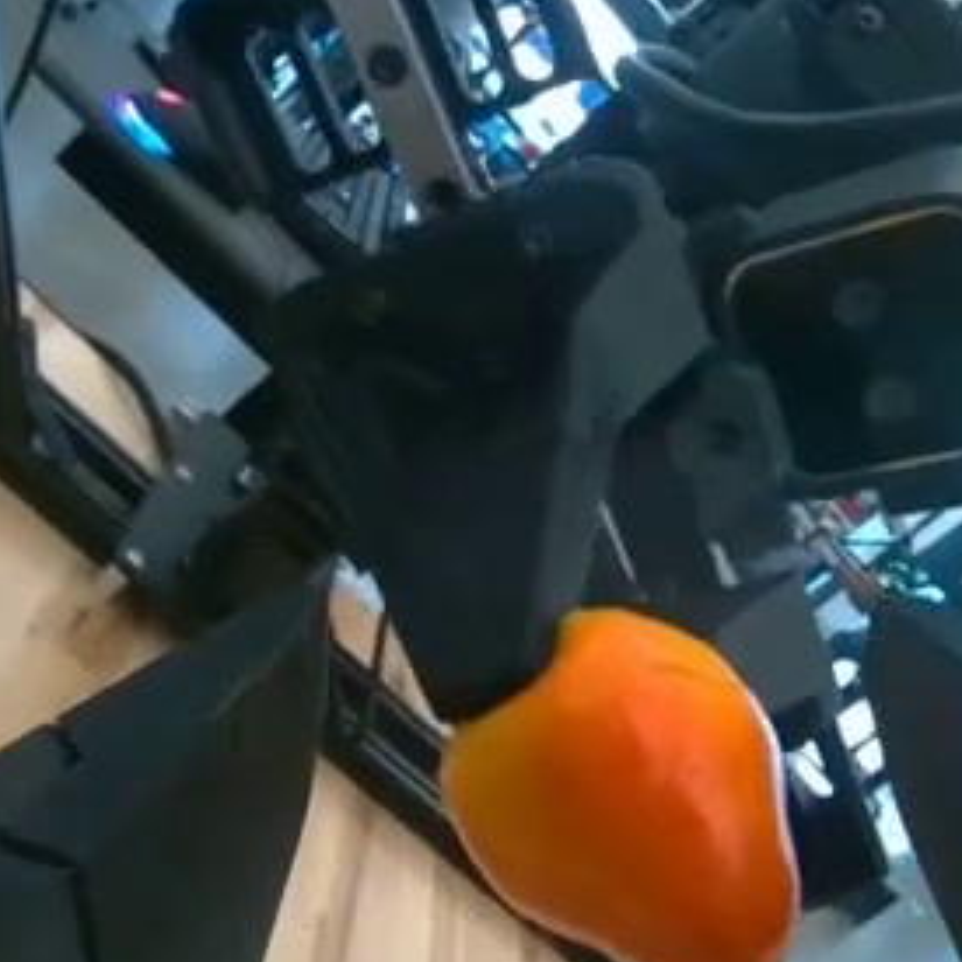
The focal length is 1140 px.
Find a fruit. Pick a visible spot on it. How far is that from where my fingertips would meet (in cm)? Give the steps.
Where the fingertips would meet: pixel (627, 630), depth ≈ 10.9 cm
Fruit: pixel (627, 788), depth ≈ 9.9 cm
Forward = object depth - fingertip depth = 9.9 - 10.9 = -1.0 cm
Right of the fingertips ≈ -0.1 cm
Down from the fingertips ≈ 1.2 cm
Distance = √(forward² + right² + down²) = √((-1.0)² + (-0.1)² + 1.2²) = 1.6 cm
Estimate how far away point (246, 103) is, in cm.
18.0
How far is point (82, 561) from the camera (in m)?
0.562
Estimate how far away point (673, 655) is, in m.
0.108
